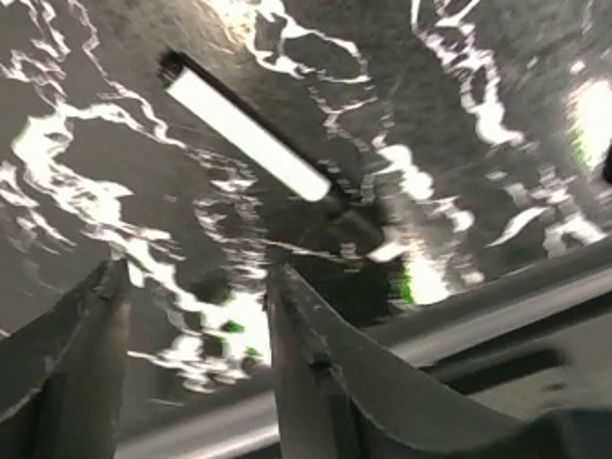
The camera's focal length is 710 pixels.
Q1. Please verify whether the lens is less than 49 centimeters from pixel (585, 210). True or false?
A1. True.

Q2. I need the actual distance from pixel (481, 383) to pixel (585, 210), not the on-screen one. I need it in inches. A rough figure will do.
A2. About 4 inches, straight-line.

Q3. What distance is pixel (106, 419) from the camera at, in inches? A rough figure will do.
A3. 5 inches or so.

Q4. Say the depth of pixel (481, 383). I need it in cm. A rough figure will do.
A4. About 34 centimeters.

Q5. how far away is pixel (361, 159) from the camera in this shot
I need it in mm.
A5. Around 256 millimeters.

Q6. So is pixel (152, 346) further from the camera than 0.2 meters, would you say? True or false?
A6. True.

